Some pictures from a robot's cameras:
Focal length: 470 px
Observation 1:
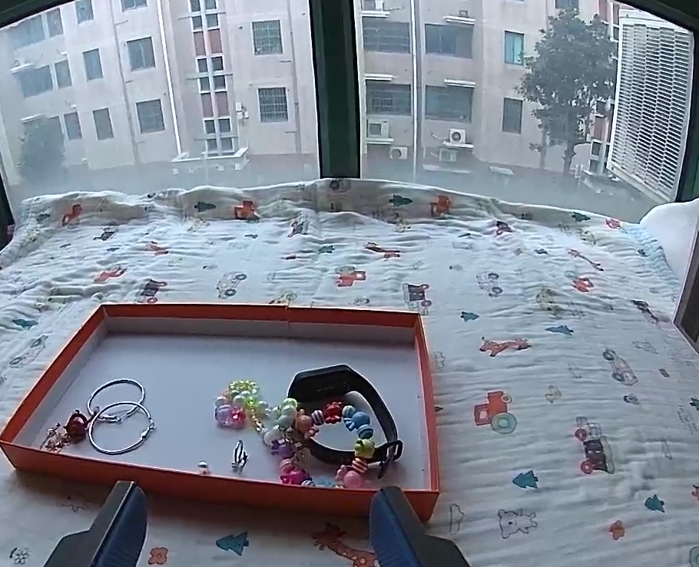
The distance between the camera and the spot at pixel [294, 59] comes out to twenty-four inches.
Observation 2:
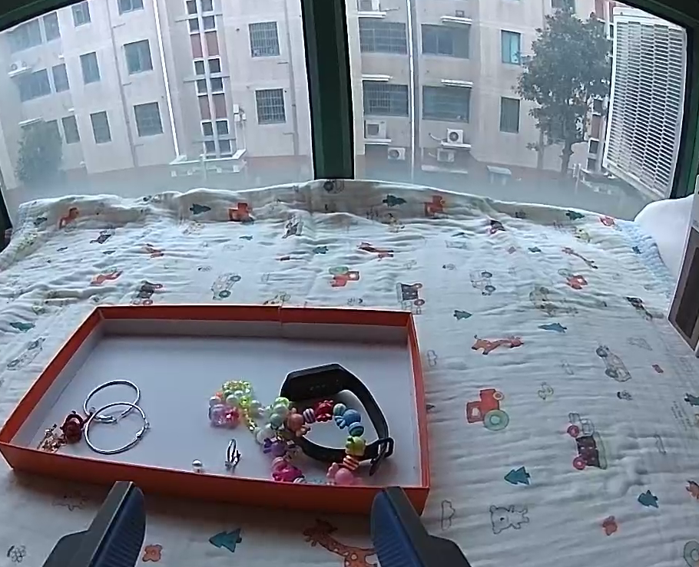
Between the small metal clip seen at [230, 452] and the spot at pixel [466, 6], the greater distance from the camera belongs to the spot at pixel [466, 6].
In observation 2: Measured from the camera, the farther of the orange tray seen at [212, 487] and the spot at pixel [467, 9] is the spot at pixel [467, 9].
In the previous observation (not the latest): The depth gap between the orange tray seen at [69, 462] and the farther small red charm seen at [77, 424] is two inches.
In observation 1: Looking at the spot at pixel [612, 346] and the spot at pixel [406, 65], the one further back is the spot at pixel [406, 65].
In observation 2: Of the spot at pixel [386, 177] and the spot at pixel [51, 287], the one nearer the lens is the spot at pixel [51, 287].
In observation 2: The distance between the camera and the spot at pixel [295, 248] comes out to twenty-three inches.
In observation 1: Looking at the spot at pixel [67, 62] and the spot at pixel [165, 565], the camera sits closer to the spot at pixel [165, 565].
